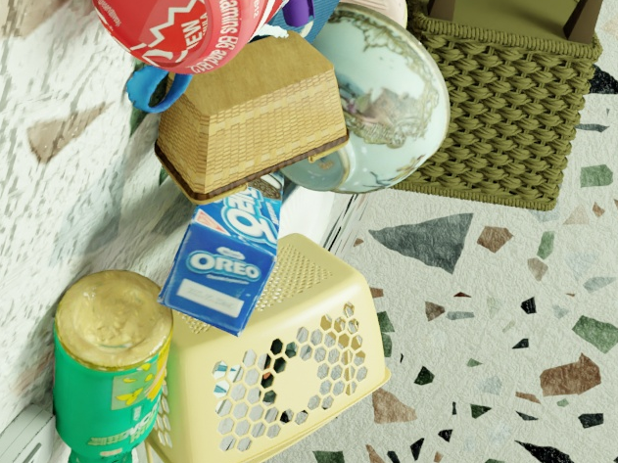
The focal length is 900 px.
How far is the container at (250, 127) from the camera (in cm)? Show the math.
Opposite edges: (156, 154), (335, 77)
Real size ≈ 11.9 cm
Size in the image = √((335 − 156)² + (154 − 77)²) = 195 px
Distance = focal length × real size ÷ size in the image = 900 × 11.9 ÷ 195 = 54.9 cm
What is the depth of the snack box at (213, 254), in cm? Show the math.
Opposite edges: (271, 174), (208, 324)
Real size ≈ 11.2 cm
Size in the image = √((271 − 208)² + (324 − 174)²) = 163 px
Distance = focal length × real size ÷ size in the image = 900 × 11.2 ÷ 163 = 61.8 cm
